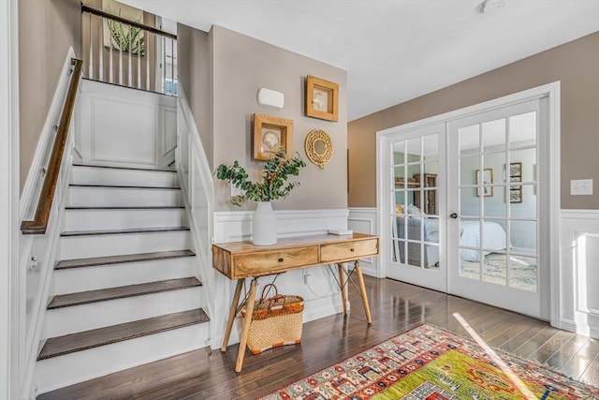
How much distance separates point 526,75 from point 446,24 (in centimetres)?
110

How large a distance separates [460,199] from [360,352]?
2.09 metres

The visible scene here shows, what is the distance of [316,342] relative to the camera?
2176 mm

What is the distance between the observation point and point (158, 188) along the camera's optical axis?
9.62ft

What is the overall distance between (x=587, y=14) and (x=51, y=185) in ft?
11.8

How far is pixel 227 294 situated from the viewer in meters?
2.16

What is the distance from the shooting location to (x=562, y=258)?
241 centimetres

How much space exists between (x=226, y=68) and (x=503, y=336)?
2.98 m

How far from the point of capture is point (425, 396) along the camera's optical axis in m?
1.57

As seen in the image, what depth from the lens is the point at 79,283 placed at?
6.51 ft

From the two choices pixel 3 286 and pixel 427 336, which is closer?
pixel 3 286

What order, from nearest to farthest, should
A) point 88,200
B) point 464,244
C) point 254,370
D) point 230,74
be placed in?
point 254,370, point 230,74, point 88,200, point 464,244

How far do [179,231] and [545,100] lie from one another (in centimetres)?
344

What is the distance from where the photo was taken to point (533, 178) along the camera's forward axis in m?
2.65

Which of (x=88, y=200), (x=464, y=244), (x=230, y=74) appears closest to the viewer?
(x=230, y=74)

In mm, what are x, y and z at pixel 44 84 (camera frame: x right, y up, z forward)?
(-1510, 681, 1712)

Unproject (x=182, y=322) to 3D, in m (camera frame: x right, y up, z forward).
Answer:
(-0.81, -0.85, 2.01)

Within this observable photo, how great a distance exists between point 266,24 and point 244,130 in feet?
2.62

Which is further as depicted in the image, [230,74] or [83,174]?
[83,174]

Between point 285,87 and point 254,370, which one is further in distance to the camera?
point 285,87

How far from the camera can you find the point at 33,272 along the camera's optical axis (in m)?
1.50

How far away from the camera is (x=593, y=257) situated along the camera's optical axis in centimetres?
226

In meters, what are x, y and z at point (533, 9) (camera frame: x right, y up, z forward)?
(1.62, 1.32, 2.00)
